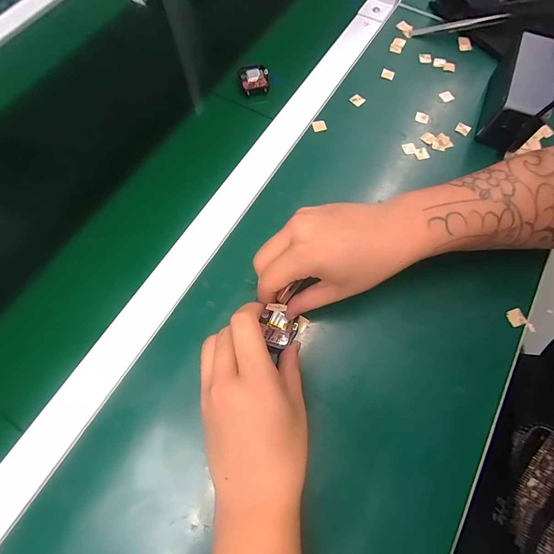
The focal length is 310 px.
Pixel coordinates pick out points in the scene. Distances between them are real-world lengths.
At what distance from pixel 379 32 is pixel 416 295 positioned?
0.398 meters

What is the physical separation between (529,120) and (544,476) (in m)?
0.333

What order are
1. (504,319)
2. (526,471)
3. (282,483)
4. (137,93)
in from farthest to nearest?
(137,93) → (504,319) → (526,471) → (282,483)

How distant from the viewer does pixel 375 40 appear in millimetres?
441

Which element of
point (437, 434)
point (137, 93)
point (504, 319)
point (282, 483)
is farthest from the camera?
point (137, 93)

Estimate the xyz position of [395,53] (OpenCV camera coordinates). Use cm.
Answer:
(16.4, -30.8, 43.1)

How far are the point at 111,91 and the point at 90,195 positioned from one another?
34.5 centimetres

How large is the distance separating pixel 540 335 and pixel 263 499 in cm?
124.6

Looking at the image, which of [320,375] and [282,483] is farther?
[320,375]

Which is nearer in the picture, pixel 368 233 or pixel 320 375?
pixel 368 233

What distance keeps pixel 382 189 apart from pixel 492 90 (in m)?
0.237

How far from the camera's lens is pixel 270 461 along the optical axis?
0.199m

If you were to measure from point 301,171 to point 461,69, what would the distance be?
27.9 cm

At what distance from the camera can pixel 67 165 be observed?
985 mm

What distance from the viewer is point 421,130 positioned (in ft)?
1.256

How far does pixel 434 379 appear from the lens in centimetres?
28.4

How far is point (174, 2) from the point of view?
0.695m

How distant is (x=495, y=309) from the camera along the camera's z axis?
0.306 meters

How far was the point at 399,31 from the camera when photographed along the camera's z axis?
44.7cm

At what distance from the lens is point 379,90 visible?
40.4 cm

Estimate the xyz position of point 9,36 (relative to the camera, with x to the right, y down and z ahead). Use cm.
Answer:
(-38.9, -35.0, 45.4)

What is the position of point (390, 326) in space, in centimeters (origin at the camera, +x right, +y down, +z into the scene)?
(10.9, 4.7, 29.8)

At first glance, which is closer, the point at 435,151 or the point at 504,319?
the point at 504,319
